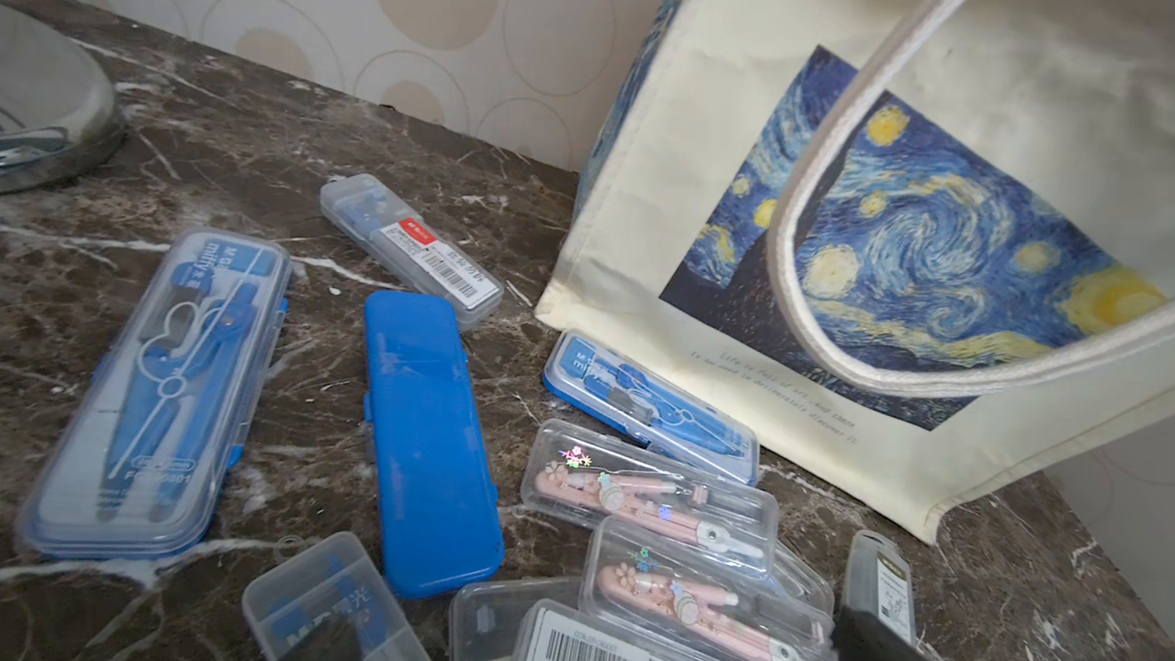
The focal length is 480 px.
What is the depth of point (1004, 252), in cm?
25.3
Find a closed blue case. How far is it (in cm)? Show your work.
Location: (430, 441)
Edges: (412, 293), (449, 591)
Span in pixels = √((449 − 412)² + (591 − 293)²) = 300 px
Actual span ≈ 15.7 cm
Distance from the camera = focal length × actual span / span in pixels = 480 × 15.7 / 300 = 25.1 cm
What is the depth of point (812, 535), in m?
0.332
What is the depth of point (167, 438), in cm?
18.9
